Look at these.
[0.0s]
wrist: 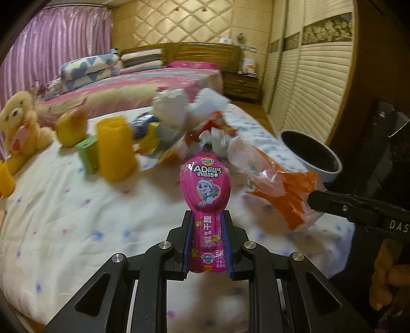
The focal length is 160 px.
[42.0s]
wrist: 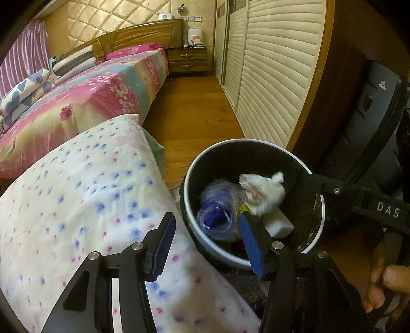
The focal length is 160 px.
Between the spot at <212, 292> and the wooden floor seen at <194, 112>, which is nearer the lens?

the spot at <212, 292>

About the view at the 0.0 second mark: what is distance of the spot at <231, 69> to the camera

about 2.045 metres

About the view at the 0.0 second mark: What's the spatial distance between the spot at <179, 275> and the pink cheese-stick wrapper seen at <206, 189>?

about 0.064 metres

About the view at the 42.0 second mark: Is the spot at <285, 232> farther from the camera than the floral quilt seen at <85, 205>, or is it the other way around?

the spot at <285, 232>

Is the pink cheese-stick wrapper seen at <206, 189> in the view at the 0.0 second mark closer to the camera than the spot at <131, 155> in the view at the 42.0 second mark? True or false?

true

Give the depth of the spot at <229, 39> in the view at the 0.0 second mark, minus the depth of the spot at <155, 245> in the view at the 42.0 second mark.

1.713 metres

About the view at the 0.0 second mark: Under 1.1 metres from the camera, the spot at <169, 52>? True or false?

false

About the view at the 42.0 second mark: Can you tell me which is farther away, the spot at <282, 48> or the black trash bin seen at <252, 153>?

the spot at <282, 48>

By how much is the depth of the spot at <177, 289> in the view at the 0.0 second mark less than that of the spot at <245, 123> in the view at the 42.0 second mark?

0.925 metres

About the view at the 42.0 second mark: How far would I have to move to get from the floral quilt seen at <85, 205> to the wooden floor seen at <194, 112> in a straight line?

about 1.262 metres

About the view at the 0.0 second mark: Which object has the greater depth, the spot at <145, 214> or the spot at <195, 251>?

the spot at <145, 214>

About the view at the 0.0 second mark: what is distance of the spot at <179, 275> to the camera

about 0.064 metres

